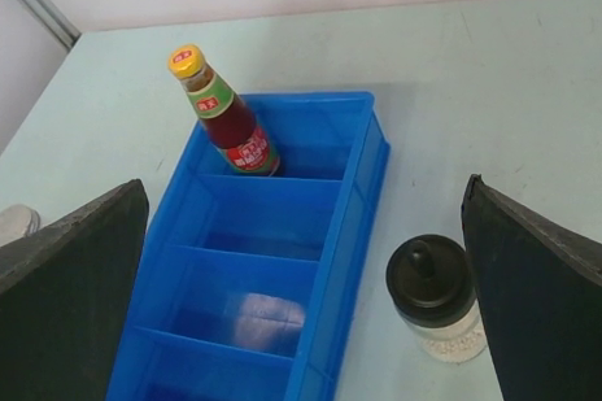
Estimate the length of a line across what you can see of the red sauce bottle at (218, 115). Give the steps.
Real size ≈ 4.5 cm
Endpoints: (203, 125), (243, 100)
Size in the image = √((243 − 203)² + (125 − 100)²) = 47 px
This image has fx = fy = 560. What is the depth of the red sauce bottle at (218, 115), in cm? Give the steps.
Depth = focal length × real size / size in the image = 560 × 4.5 / 47 = 53.6 cm
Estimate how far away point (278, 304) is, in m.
0.535
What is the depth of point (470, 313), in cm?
39.2
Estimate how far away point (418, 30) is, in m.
0.702
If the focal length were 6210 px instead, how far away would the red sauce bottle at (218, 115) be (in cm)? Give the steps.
Depth = focal length × real size / size in the image = 6210 × 4.5 / 47 = 594.6 cm
